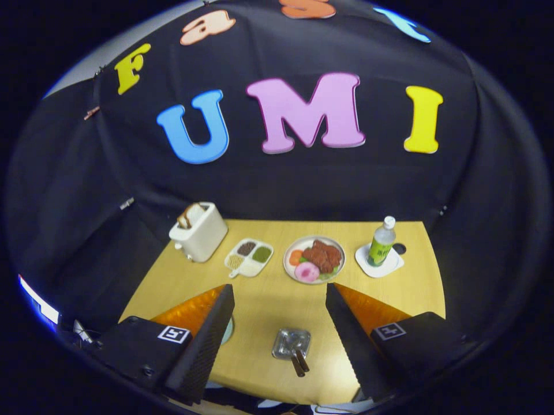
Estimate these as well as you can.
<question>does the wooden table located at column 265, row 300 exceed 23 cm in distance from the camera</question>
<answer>Yes</answer>
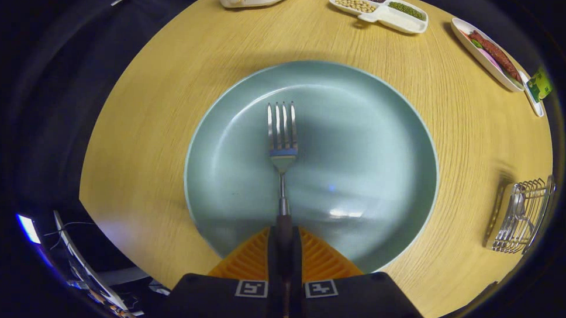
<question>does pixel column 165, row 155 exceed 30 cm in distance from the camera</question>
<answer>No</answer>
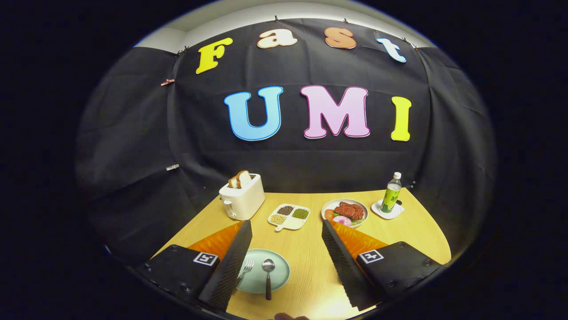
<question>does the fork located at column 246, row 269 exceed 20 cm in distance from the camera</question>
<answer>Yes</answer>
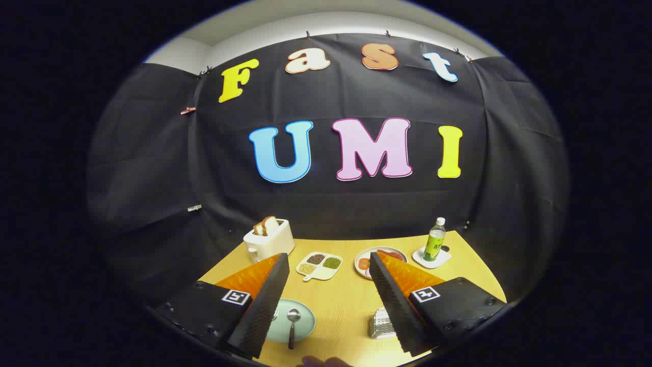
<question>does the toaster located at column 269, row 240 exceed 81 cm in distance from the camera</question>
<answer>No</answer>
